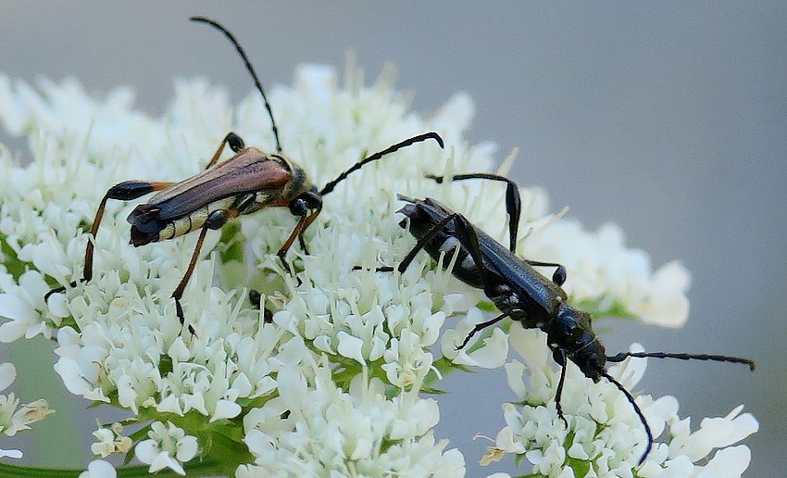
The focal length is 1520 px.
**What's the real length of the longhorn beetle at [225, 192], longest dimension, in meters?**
0.021 m

